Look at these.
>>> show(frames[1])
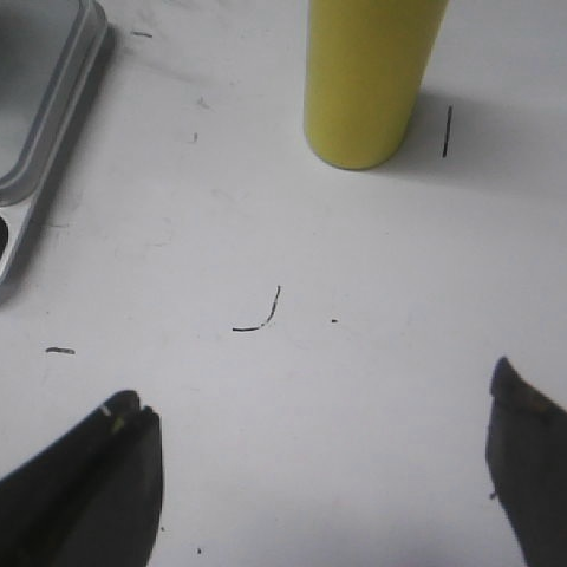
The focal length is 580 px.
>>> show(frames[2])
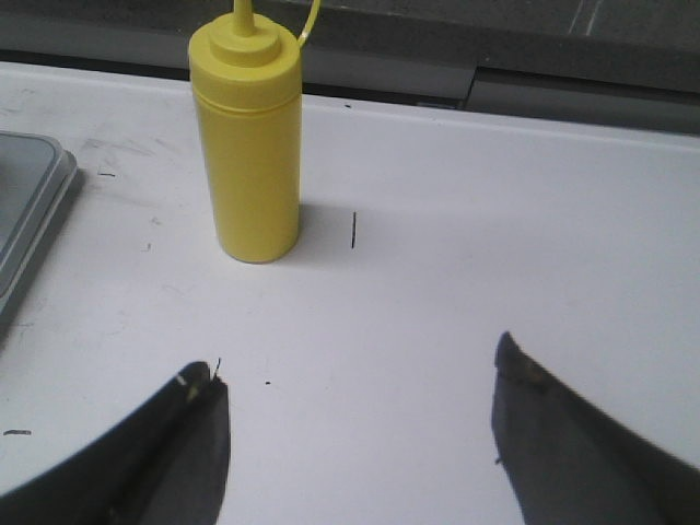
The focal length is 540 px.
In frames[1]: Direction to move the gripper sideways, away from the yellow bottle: left.
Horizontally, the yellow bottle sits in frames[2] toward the left.
